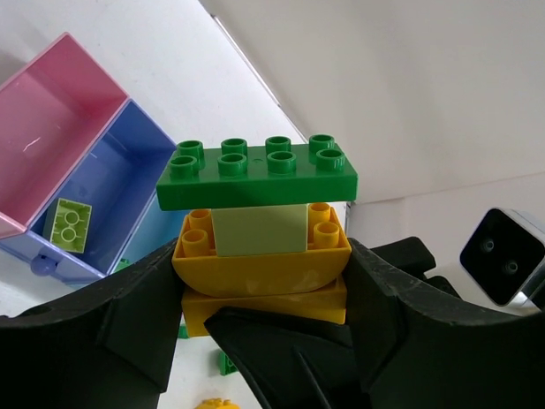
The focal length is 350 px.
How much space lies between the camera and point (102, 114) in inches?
13.56

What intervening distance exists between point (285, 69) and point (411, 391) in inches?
27.93

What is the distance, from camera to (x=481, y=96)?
0.669 meters

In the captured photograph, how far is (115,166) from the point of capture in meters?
0.397

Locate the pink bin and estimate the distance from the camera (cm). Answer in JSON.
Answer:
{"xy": [45, 96], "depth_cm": 34.6}

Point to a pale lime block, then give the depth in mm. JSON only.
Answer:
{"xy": [260, 231], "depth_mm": 118}

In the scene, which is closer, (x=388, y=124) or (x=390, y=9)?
(x=390, y=9)

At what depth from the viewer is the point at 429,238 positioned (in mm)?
879

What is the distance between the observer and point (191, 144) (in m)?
0.126

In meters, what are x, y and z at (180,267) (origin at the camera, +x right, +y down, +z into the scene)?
(-0.032, 0.022, 0.122)

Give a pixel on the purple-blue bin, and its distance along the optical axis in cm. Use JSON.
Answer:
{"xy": [124, 167], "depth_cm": 40.8}

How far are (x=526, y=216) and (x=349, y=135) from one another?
0.667 m

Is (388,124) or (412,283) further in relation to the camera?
(388,124)

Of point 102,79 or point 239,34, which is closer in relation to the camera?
point 102,79

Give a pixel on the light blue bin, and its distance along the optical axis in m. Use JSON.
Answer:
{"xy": [155, 225], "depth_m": 0.429}

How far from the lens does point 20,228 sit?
247mm

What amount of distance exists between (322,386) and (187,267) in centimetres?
7.8

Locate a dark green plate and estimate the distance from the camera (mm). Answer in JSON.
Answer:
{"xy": [256, 171], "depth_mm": 112}

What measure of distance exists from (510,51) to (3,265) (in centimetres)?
77.2

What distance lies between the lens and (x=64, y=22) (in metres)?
0.380

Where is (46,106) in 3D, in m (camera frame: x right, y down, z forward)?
(-0.226, -0.098, 0.346)

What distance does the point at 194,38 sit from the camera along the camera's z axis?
556 millimetres
